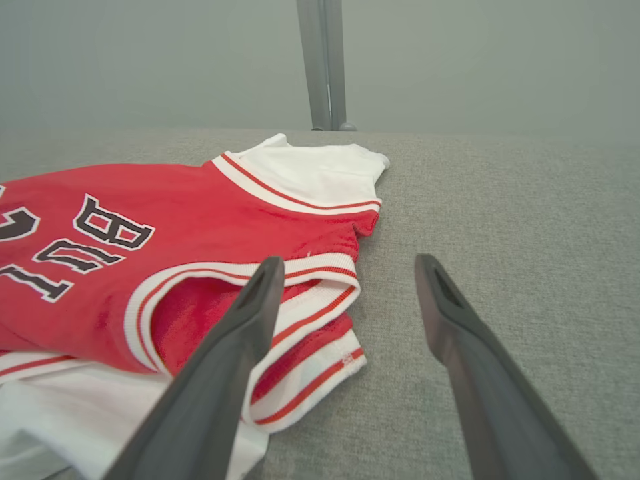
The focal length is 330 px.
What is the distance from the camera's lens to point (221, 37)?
0.574 metres

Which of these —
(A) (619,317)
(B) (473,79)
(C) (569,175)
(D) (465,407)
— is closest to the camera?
(D) (465,407)

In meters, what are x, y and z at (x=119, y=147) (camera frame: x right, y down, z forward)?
(-0.214, -0.100, 0.357)

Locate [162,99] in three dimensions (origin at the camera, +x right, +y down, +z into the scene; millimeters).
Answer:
(-324, -290, 682)

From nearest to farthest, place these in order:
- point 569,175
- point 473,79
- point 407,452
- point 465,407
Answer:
1. point 465,407
2. point 407,452
3. point 569,175
4. point 473,79

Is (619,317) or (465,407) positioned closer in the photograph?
(465,407)

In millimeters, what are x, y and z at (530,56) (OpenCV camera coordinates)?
(328, -287, 485)

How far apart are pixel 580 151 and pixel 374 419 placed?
308mm

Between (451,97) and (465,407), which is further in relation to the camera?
(451,97)

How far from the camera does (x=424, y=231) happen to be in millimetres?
215

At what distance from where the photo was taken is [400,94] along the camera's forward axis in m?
0.586

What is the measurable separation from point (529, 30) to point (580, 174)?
0.347 meters

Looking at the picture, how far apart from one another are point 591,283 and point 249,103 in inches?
24.72

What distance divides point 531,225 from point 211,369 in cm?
22.2

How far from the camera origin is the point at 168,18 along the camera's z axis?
568mm

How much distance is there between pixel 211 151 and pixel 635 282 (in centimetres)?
34.5

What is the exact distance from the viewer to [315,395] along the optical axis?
14.2 centimetres

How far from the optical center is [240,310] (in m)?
0.086

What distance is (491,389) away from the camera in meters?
0.064

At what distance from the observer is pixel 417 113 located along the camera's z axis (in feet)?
1.968

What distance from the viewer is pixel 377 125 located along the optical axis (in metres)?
0.635

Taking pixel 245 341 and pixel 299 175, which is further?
pixel 299 175
